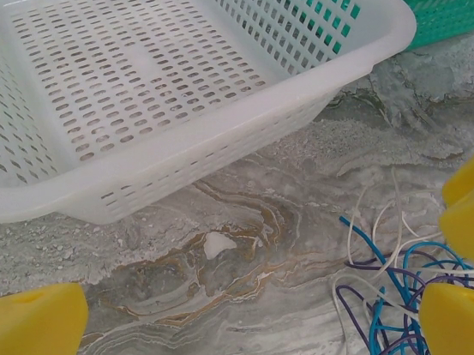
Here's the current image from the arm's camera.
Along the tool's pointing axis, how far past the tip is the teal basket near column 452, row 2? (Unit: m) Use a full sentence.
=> The remaining forward travel before the fingers are even with the teal basket near column 452, row 2 is 0.257 metres.
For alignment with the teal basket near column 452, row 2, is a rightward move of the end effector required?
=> Yes
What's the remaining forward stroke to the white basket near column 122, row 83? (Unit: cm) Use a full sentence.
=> Counting only the direction the gripper points, the white basket near column 122, row 83 is ahead of the jaw tips by 22.7 centimetres.
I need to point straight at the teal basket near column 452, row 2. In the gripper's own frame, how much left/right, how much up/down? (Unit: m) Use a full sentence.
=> The alignment correction needed for the teal basket near column 452, row 2 in the end effector's frame is 0.172 metres right and 0.084 metres up.
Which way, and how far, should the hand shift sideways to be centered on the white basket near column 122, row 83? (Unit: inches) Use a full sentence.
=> The left-right offset of the white basket near column 122, row 83 with respect to the end effector is 4.4 inches left.
